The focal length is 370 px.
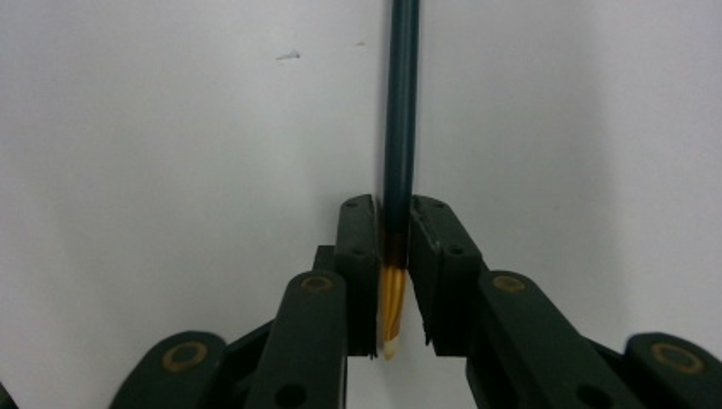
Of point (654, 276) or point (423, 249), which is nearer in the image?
point (423, 249)

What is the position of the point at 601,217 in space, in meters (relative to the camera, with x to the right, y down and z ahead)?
(0.073, 0.004, 0.111)

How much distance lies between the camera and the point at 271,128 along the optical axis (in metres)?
0.100

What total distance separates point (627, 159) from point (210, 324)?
0.133 meters

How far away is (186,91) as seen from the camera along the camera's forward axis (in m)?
0.096

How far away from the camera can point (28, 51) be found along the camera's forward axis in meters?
0.092

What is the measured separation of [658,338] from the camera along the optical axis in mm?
58

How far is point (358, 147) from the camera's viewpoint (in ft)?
0.335

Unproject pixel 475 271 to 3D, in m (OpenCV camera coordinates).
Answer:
(0.022, 0.013, 0.071)

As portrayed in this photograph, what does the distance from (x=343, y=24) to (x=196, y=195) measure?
6.0cm

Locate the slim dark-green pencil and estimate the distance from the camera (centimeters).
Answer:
(401,109), 9.4 centimeters

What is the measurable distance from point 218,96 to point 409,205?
0.188ft

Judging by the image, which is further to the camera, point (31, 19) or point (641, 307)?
point (641, 307)

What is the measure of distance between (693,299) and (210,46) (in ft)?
0.541

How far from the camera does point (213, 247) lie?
4.21 inches

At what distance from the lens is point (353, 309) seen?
72 millimetres

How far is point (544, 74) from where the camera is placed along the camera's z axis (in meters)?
0.100

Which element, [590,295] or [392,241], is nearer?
[392,241]
